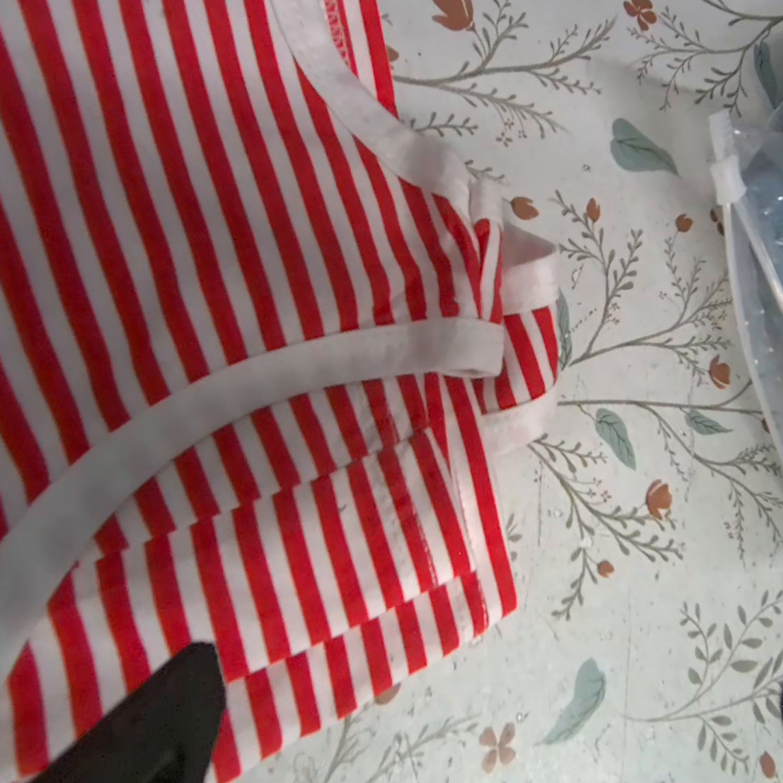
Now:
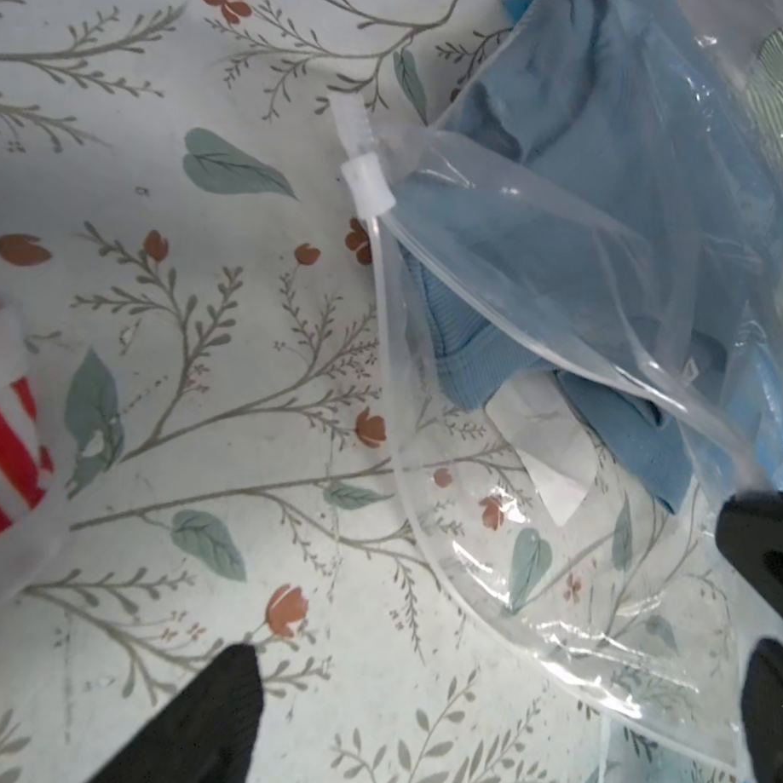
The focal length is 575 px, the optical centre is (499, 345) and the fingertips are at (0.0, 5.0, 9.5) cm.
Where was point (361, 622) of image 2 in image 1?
[705, 524]
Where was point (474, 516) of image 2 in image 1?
out of view
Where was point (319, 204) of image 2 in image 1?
[694, 180]
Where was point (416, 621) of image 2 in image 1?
[742, 536]
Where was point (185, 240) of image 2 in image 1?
[609, 207]
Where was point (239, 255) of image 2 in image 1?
[641, 220]
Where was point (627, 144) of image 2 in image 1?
out of view
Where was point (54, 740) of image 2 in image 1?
[532, 541]
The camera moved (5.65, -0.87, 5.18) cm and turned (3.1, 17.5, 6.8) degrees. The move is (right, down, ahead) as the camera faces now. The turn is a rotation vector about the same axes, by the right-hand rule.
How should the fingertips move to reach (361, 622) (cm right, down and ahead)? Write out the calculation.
Match in image 1: (705, 524)
Lens distortion: small
Without the rotation = (705, 524) rotated by (-3.1, -17.5, -6.8) degrees = (544, 532)
Parallax in x = 544 - 361 = 183 px
Pixels from centre = 544 - 499 = 45 px
Depth = (focal length · move right - pixels from centre · move ahead) / parallax = (575 · 5.65 - 45 · 5.18) / 183 = (3248.75 - 233.1) / 183 = 3015.65 / 183 = 16.5 cm
Right of the camera ≈ -3.9 cm
Down from the camera ≈ 7.4 cm
From the fingertips = (right, down, depth) - fingertips = (-3.9, 7.4, 16.5) - (0.0, 5.0, 9.5) = (-3.9, 2.4, 7.0) cm
Between the fingers? no
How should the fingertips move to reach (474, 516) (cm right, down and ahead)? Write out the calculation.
Match in image 1: out of view, so can't triangulate
Depth by eye ≈ 20.1 cm
Right of the camera ≈ -0.9 cm
Down from the camera ≈ 5.6 cm
From the fingertips = (right, down, depth) - fingertips = (-0.9, 5.6, 20.1) - (0.0, 5.0, 9.5) = (-0.9, 0.6, 10.6) cm
Between the fingers? no
